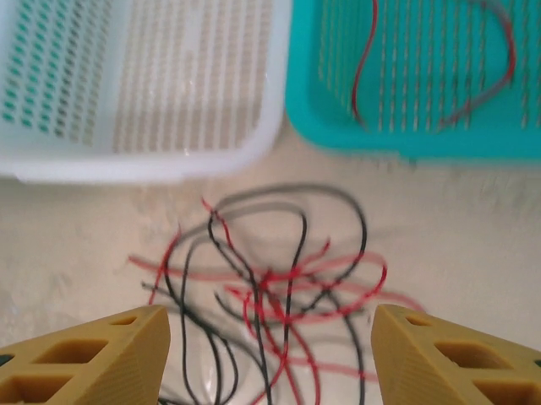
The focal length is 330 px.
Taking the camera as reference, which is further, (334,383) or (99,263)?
(99,263)

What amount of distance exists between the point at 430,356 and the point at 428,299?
0.20 metres

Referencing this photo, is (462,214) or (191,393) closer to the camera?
(462,214)

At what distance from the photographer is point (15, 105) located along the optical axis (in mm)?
286

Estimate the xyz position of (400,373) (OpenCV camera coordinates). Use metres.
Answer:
(0.030, 0.040, 0.076)

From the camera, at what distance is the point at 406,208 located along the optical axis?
0.26 meters

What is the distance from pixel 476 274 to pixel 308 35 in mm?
200

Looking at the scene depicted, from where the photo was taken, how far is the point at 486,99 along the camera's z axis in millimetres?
246

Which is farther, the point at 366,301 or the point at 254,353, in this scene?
the point at 254,353

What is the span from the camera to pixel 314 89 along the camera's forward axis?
0.19 m

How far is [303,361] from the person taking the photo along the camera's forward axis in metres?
0.27

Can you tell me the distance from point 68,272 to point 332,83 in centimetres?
32.8

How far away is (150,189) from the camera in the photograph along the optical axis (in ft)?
1.10

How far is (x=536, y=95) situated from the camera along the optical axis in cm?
23.6

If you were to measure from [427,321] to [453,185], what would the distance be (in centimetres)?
20.1

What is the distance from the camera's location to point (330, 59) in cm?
21.7

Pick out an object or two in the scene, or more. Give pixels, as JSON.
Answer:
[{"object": "cables", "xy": [279, 279]}, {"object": "red cable", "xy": [360, 68]}]

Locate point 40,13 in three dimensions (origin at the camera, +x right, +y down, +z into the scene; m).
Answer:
(-0.211, -0.173, 0.306)
